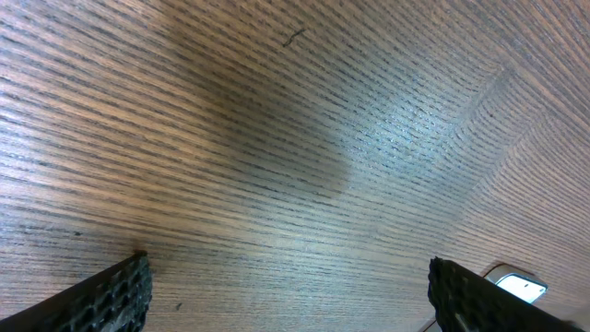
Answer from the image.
Would you say pixel [542, 146] sits under 9 inches away from the camera? -> yes
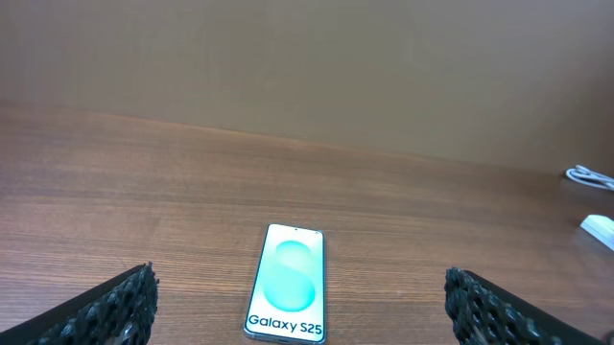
Would you say pixel [111, 27] sits under 40 inches away from the camera? -> yes
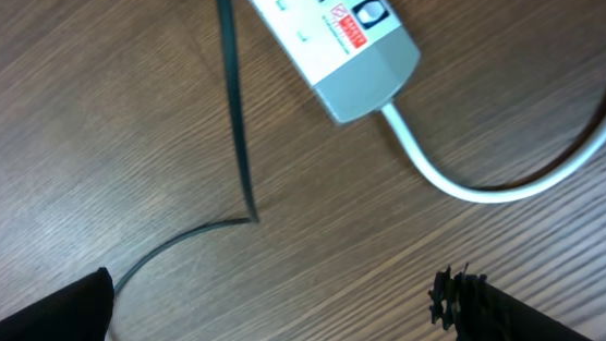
Would you say pixel [371, 87] sits under 6 inches away from the camera? -> no
